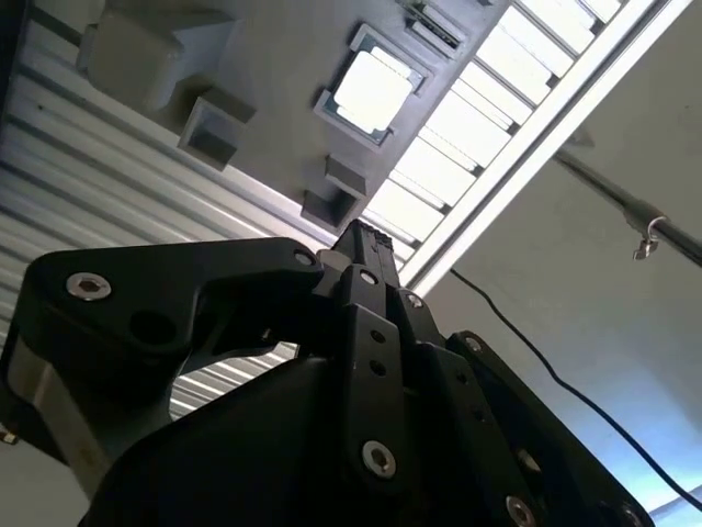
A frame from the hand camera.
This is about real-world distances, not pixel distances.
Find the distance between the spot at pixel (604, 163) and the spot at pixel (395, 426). 137.0 centimetres
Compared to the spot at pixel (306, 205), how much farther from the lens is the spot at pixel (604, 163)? 88.5 centimetres
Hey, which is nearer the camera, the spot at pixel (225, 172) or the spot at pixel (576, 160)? the spot at pixel (225, 172)
